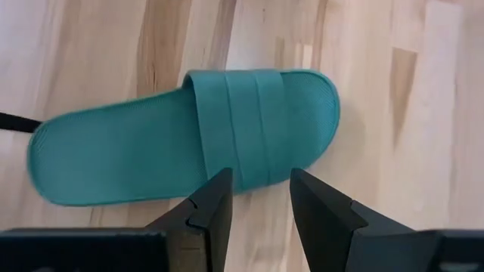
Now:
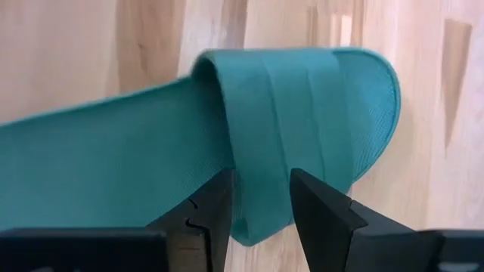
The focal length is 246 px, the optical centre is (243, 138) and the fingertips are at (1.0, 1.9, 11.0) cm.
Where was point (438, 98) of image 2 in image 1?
[386, 110]
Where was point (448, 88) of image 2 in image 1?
[395, 101]
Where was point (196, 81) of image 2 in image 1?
[185, 91]
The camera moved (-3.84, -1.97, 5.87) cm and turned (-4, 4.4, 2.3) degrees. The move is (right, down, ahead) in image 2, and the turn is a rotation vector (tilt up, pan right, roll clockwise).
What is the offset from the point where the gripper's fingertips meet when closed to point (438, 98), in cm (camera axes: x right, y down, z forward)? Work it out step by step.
Same point in image 1: (386, 110)
Lens distortion: small
Corrected for the turn = (386, 110) rotated by (4, -4.4, -2.3) degrees = (362, 89)
Disparity in x = 362 - 438 = -76 px
Pixels from centre = 362 - 243 = 119 px
Depth = (focal length * move right - pixels from centre * move ahead) / disparity = (246 * (-3.84) - 119 * 5.87) / (-76) = (-944.64 - 698.53) / (-76) = -1643.17 / (-76) = 21.6 cm
Right of the camera: about 17.4 cm
Down from the camera: about -3.5 cm
From the fingertips = (right, down, depth) - fingertips = (17.4, -3.5, 21.6) - (1.0, 1.9, 11.0) = (16.4, -5.4, 10.6) cm
Between the fingers? no
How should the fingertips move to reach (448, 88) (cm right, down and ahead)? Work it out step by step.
Same point in image 1: (395, 101)
Lens distortion: small
Corrected for the turn = (395, 101) rotated by (4, -4.4, -2.3) degrees = (370, 80)
Disparity in x = 370 - 448 = -78 px
Pixels from centre = 370 - 243 = 127 px
Depth = (focal length * move right - pixels from centre * move ahead) / disparity = (246 * (-3.84) - 127 * 5.87) / (-78) = (-944.64 - 745.49) / (-78) = -1690.13 / (-78) = 21.7 cm
Right of the camera: about 18.3 cm
Down from the camera: about -4.5 cm
From the fingertips = (right, down, depth) - fingertips = (18.3, -4.5, 21.7) - (1.0, 1.9, 11.0) = (17.3, -6.4, 10.7) cm
Between the fingers? no
